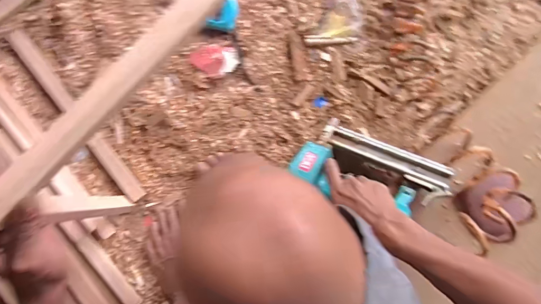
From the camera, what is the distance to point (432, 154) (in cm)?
64.4

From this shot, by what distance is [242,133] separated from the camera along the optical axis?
0.631 meters

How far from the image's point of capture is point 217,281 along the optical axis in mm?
196

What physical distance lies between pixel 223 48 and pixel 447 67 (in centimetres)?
40.3

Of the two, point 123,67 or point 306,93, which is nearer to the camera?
point 123,67

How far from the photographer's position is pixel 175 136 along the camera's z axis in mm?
603

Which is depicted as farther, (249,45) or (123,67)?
(249,45)

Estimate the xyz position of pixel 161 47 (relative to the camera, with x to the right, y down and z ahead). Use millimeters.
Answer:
(-86, -81, 274)

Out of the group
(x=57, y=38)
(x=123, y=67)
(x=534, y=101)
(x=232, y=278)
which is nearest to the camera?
(x=232, y=278)

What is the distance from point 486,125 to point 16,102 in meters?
0.786

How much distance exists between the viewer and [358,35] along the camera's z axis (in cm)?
66.8

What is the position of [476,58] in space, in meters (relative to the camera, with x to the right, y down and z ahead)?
(0.367, -0.169, 0.696)

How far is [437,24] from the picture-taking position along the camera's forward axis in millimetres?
698

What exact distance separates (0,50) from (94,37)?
154mm

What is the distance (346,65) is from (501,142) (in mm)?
284

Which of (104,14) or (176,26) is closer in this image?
(176,26)

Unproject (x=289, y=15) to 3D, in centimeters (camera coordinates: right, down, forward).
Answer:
(3.0, -24.3, 65.1)

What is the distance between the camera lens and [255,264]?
0.192 meters

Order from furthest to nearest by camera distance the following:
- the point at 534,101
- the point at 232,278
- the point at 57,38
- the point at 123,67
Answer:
the point at 534,101, the point at 57,38, the point at 123,67, the point at 232,278

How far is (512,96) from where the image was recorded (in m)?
0.656

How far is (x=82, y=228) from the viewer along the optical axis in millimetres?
538

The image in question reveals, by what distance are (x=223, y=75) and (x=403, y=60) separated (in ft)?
1.060
